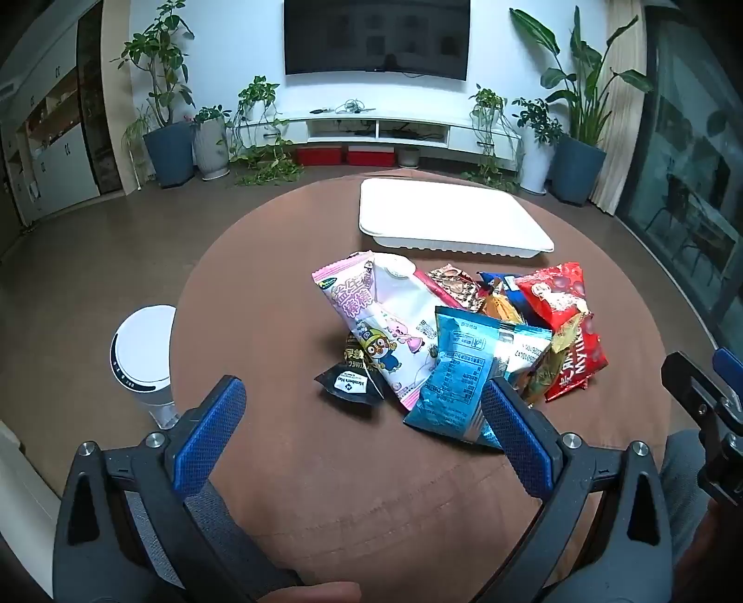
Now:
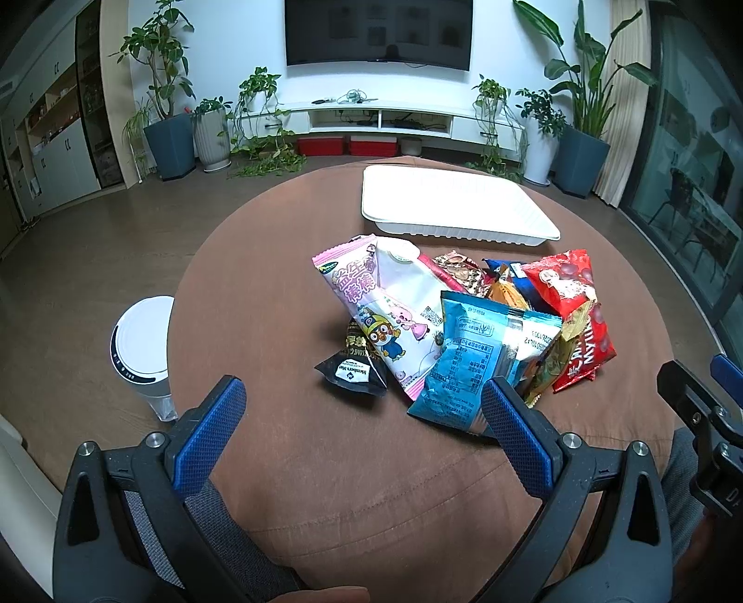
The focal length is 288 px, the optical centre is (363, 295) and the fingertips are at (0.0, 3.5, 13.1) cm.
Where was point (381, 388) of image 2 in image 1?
[379, 399]
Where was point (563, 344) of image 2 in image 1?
[553, 356]
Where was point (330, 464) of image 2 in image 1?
[330, 471]
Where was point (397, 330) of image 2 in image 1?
[393, 343]
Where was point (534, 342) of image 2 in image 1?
[525, 355]
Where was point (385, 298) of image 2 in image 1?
[381, 313]
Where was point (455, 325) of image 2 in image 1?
[449, 338]
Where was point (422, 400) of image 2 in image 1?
[418, 410]
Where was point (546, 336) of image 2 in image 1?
[536, 349]
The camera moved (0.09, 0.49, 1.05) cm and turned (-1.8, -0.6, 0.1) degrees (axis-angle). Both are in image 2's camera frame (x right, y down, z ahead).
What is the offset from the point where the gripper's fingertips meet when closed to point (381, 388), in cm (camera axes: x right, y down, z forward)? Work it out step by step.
Match in image 1: (379, 399)
Lens distortion: small
Without the rotation = (379, 399) rotated by (1.8, 0.6, -0.1) degrees = (382, 389)
Shift in x = 382 - 381 = 1 px, too small to triangulate
Estimated depth ≈ 22.4 cm
Right of the camera ≈ 1.5 cm
Down from the camera ≈ 7.5 cm
Offset = (right, down, depth) - fingertips = (1.5, 7.5, 22.4) - (0.0, 3.5, 13.1) = (1.5, 4.0, 9.3) cm
Would the fingertips close on that exact spot? no
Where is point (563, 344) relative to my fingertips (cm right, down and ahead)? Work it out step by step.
Match in image 1: (553, 356)
Lens distortion: too large to triangulate
Estimated depth ≈ 18.7 cm
Right of the camera ≈ 15.9 cm
Down from the camera ≈ 4.0 cm
Offset = (right, down, depth) - fingertips = (15.9, 4.0, 18.7) - (0.0, 3.5, 13.1) = (15.9, 0.5, 5.6) cm
Would the fingertips close on that exact spot? no
